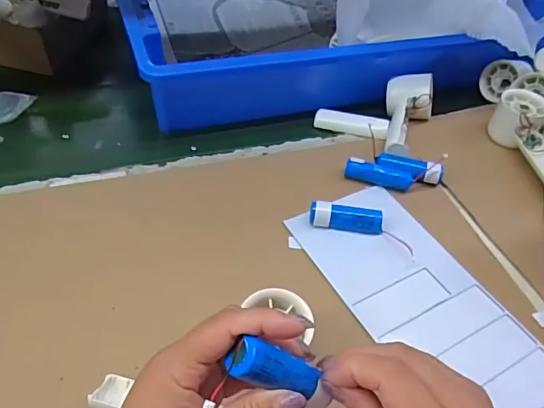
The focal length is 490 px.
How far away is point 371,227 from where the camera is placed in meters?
0.49

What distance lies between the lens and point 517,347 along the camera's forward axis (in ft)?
1.38

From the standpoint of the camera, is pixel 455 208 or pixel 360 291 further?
pixel 455 208

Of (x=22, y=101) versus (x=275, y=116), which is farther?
(x=275, y=116)

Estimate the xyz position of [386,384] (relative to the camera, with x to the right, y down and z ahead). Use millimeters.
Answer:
(58, 91, 249)

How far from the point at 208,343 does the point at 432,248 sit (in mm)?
305

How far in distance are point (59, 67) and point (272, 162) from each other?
1.381 ft

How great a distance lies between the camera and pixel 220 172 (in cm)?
55.4

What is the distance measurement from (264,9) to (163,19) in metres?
0.16

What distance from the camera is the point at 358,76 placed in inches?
26.77

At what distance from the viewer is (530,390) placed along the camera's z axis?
1.297 feet

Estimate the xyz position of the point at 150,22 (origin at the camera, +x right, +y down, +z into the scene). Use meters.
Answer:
(-0.140, -0.209, 0.564)

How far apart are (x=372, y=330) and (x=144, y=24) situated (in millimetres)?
415

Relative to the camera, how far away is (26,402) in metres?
0.36

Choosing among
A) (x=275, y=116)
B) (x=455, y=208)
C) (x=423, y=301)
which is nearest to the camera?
(x=423, y=301)

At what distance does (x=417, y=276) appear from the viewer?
0.47 metres

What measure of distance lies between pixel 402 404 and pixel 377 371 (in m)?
0.02

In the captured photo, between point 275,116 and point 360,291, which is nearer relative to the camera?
point 360,291

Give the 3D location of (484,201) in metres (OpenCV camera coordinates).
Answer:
(0.233, -0.003, 0.540)

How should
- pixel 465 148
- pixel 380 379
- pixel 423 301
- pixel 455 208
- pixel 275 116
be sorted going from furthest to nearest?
pixel 275 116
pixel 465 148
pixel 455 208
pixel 423 301
pixel 380 379

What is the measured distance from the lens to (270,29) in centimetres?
76.2

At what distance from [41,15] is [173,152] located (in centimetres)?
25.7

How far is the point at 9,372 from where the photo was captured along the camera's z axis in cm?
37.2
